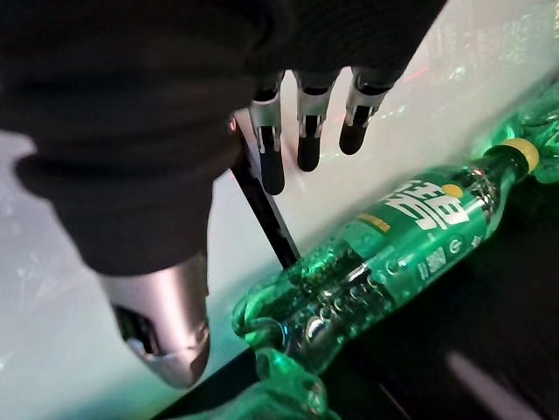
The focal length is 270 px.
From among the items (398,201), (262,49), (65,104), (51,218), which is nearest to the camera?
(65,104)

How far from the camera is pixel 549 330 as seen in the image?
0.182m

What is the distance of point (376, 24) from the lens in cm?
6.3

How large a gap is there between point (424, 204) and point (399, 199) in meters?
0.016

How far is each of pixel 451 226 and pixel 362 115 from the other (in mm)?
105

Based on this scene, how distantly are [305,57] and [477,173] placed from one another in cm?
20.1

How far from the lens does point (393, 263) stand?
0.590ft

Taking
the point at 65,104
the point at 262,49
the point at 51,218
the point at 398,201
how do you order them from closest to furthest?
1. the point at 65,104
2. the point at 262,49
3. the point at 51,218
4. the point at 398,201

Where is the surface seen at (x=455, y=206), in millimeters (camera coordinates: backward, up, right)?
(-190, 11, 130)

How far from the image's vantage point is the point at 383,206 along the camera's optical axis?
20.1cm

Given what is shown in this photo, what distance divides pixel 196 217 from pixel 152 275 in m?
0.016

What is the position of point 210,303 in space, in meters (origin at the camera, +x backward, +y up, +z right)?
(-0.207, -0.060, -0.042)

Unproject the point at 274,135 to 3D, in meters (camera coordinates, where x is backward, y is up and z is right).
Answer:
(-0.158, 0.051, 0.005)

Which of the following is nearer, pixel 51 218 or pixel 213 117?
pixel 213 117

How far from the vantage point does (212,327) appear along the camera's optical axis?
0.211 metres

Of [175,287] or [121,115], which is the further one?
[175,287]

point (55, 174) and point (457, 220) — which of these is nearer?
point (55, 174)

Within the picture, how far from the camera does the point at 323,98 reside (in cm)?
13.4

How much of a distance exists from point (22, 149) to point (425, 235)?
0.775ft

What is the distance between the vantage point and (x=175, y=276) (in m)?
0.064

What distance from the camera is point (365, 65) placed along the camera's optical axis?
76mm

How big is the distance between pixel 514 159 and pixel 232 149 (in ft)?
0.833

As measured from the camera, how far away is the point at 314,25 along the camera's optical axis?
2.37 inches
